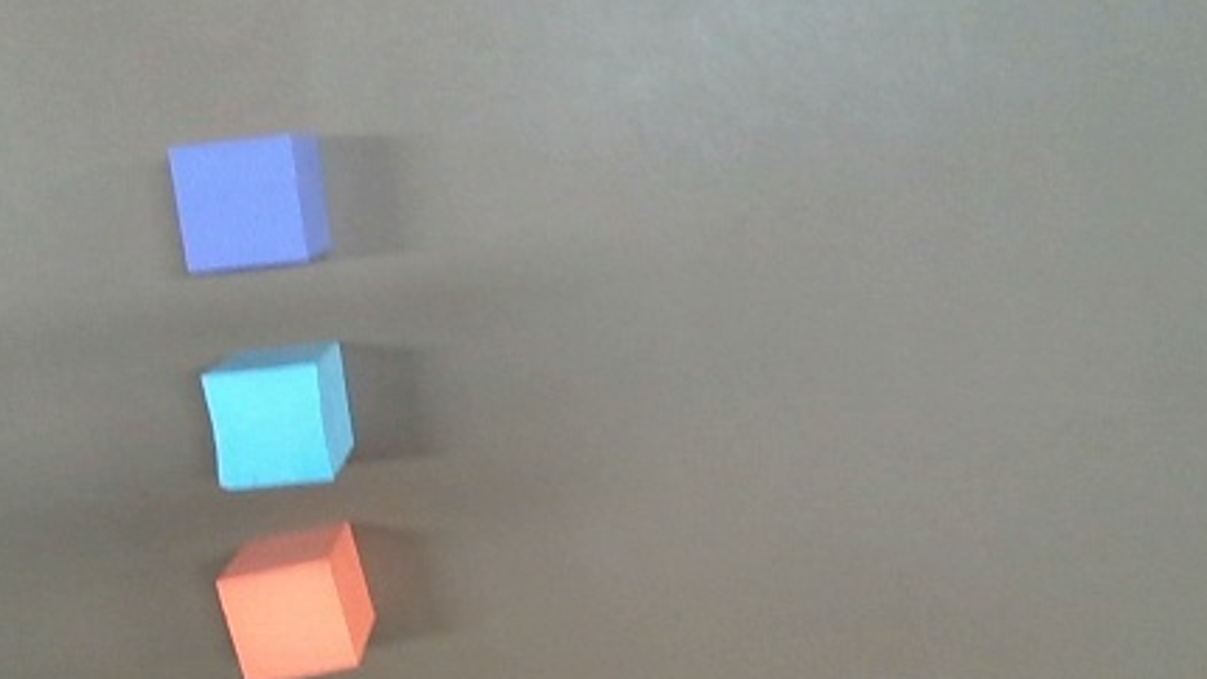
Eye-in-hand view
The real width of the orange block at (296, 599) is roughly 79 millimetres.
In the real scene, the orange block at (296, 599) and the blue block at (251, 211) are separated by 199 millimetres, point to point.
